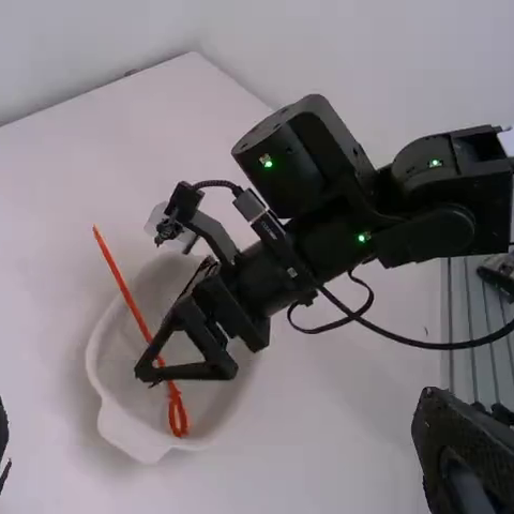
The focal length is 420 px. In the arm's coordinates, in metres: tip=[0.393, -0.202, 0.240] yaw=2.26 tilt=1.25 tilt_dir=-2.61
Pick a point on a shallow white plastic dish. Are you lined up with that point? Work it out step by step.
Shallow white plastic dish: pixel (109, 411)
Going straight down, the gripper lands: below the picture
Gap right in the picture: about 0.018 m
Gap up in the picture: about 0.095 m
Picture right, in the arm's axes = (cos(yaw), sin(yaw)) = (cos(2.26), sin(2.26)) = (-0.636, 0.772)
Picture up, in the arm's axes = (-sin(yaw), cos(yaw)) = (-0.772, -0.636)
Move = gap right * picture right + gap up * picture up = 0.018 * (-0.636, 0.772) + 0.095 * (-0.772, -0.636) = (-0.085, -0.047) m
New position = tip + move = (0.393, -0.202) + (-0.085, -0.047) = (0.308, -0.249) m
Length of the move = sqrt((-0.085)^2 + (-0.047)^2) = 0.097 m
Lined up (within 0.02 m)? 0.097 >= 0.02, so no
